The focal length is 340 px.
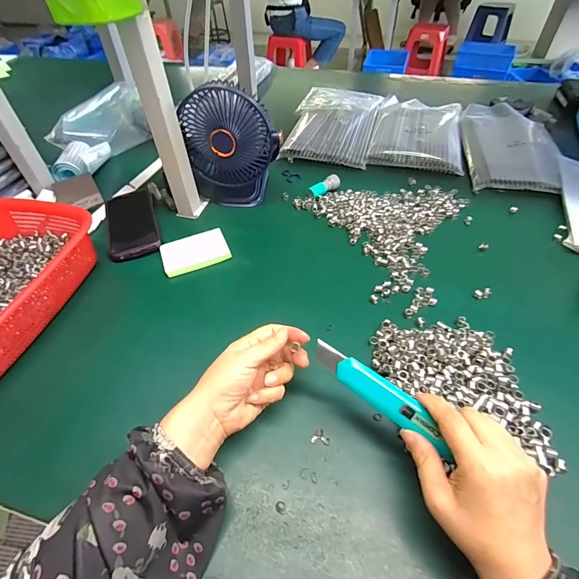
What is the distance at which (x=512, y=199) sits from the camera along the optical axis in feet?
1.990

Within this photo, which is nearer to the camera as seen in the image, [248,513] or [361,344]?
[248,513]

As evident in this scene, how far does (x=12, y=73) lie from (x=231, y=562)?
175.6 centimetres

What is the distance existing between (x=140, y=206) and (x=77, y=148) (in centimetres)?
25.0

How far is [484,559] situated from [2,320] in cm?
47.5

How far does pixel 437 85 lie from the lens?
3.231 ft

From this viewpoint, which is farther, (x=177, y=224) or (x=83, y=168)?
(x=83, y=168)

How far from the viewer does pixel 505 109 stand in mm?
805

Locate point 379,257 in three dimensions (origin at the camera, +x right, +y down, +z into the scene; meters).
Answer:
(0.133, -0.048, 0.505)

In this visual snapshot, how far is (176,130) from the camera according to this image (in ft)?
1.616

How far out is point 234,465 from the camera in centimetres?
32.5

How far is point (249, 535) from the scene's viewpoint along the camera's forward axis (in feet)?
0.944

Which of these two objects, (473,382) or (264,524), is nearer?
(264,524)

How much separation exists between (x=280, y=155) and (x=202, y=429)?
591 mm

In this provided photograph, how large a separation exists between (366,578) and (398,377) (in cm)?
17.4

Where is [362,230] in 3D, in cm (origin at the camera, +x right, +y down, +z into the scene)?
(11.6, -9.3, 54.5)

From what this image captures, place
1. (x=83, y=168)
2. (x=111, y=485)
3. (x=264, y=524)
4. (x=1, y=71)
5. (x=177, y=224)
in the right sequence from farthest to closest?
1. (x=1, y=71)
2. (x=83, y=168)
3. (x=177, y=224)
4. (x=264, y=524)
5. (x=111, y=485)

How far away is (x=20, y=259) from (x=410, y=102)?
900mm

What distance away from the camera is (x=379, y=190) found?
0.622 metres

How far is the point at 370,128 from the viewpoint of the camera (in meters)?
0.772

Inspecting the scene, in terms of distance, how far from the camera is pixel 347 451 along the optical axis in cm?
33.0

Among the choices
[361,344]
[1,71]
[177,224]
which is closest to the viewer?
[361,344]

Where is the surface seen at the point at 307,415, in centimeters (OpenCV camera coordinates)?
(1.8, 12.9, 35.1)
